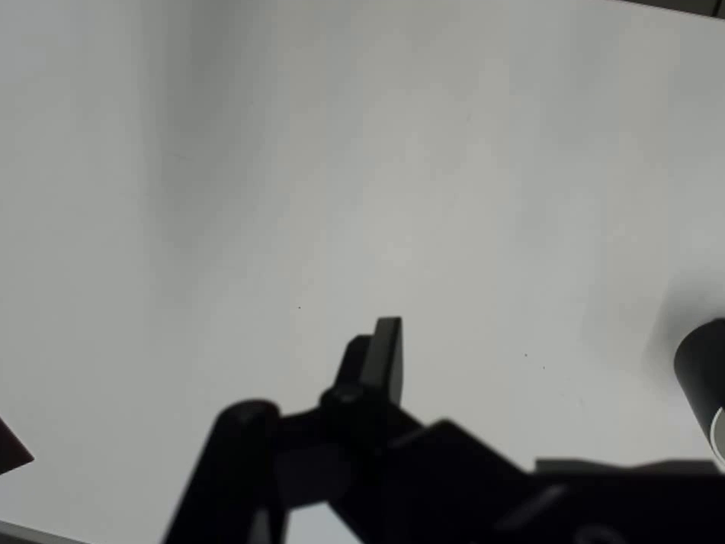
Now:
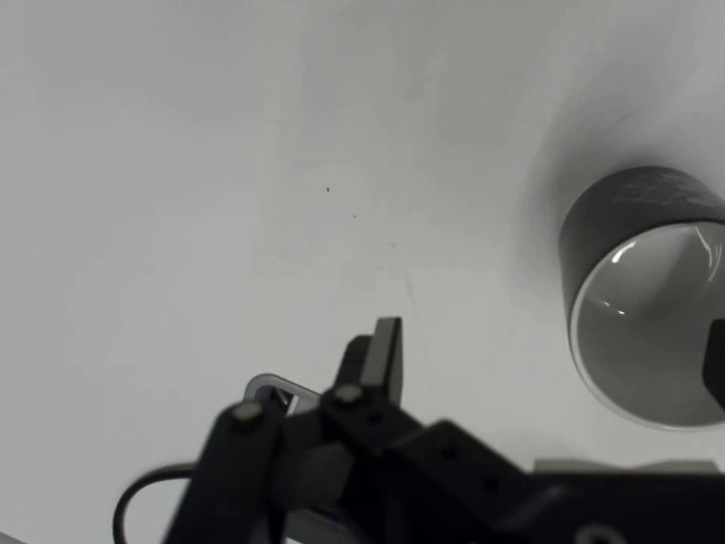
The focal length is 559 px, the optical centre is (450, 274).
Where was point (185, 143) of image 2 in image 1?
[434, 341]
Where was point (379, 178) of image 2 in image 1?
[557, 346]
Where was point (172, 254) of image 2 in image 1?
[425, 404]
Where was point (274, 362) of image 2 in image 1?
hidden
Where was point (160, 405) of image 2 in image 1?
hidden
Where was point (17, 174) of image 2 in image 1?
[324, 371]
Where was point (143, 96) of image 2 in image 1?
[407, 319]
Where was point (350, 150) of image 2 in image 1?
[538, 333]
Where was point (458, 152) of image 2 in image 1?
[605, 326]
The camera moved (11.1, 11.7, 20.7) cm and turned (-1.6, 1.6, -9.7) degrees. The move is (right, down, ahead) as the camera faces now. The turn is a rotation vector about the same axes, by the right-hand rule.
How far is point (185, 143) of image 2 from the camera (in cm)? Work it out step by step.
Same point in image 1: (434, 341)
Lens distortion: small
Corrected for the turn = (434, 341) rotated by (1.6, -1.6, 9.7) degrees = (409, 320)
Parallax in x = 409 - 185 = 224 px
Pixels from centre = 409 - 450 = -41 px
Depth = (focal length * move right - pixels from centre * move ahead) / parallax = (559 * 11.1 - (-41) * 20.7) / 224 = (6204.9 - (-848.7)) / 224 = 7053.6 / 224 = 31.5 cm
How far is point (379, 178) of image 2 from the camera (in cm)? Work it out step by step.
Same point in image 1: (557, 346)
Lens distortion: small
Corrected for the turn = (557, 346) rotated by (1.6, -1.6, 9.7) degrees = (528, 345)
Parallax in y = 345 - 178 = 167 px
Pixels from centre = 345 - 274 = 71 px
Depth = (focal length * move down - pixels from centre * move ahead) / parallax = (559 * 11.7 - 71 * 20.7) / 167 = (6540.3 - 1469.7) / 167 = 5070.6 / 167 = 30.4 cm
